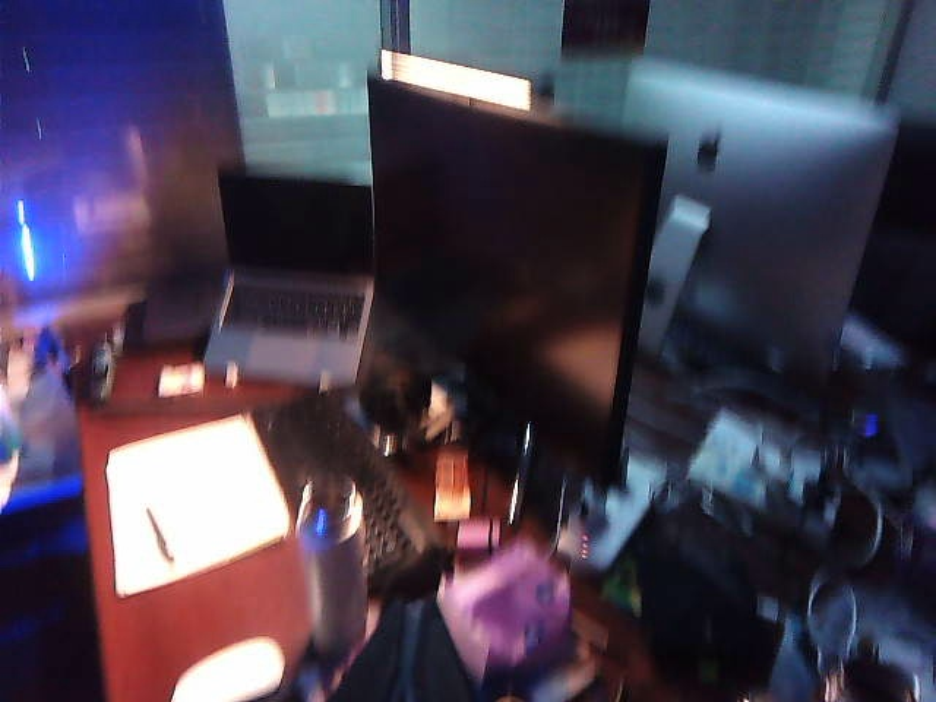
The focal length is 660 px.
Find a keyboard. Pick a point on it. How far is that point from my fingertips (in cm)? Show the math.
Where the fingertips would meet: at (414, 607), depth ≈ 9.6 cm
Keyboard: at (316, 313), depth ≈ 132.5 cm
Ahead = object depth − fingertip depth = 132.5 − 9.6 = 122.9 cm
Right of the fingertips ≈ -31.0 cm
Down from the fingertips ≈ -10.7 cm
Distance = √(ahead² + right² + down²) = √(122.9² + (-31.0)² + (-10.7)²) = 127.2 cm
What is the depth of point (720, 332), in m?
1.357
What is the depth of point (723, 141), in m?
1.253
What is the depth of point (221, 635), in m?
0.788
